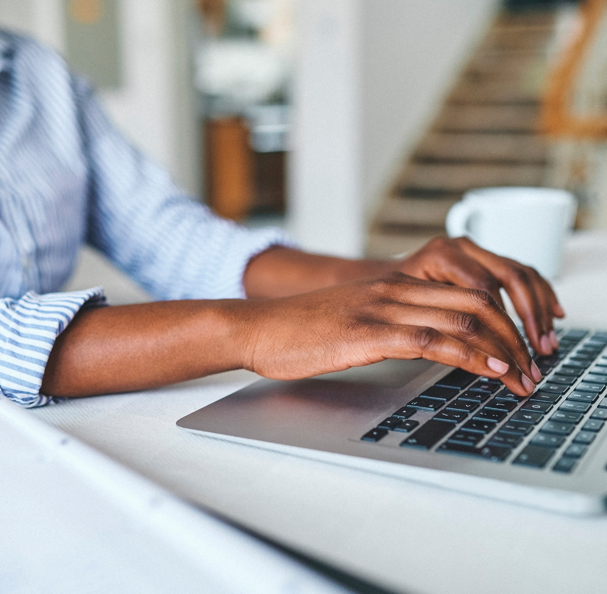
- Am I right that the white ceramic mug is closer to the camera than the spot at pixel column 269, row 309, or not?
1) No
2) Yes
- 1
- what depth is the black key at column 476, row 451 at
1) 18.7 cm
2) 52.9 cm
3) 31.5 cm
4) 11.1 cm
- 2
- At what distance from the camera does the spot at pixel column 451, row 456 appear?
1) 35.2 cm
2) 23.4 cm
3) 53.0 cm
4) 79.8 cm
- 3
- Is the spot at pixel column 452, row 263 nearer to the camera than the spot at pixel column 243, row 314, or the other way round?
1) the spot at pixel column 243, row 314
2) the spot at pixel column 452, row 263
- 1
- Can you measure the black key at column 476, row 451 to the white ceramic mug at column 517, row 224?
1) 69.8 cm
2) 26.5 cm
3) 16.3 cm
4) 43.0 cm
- 4
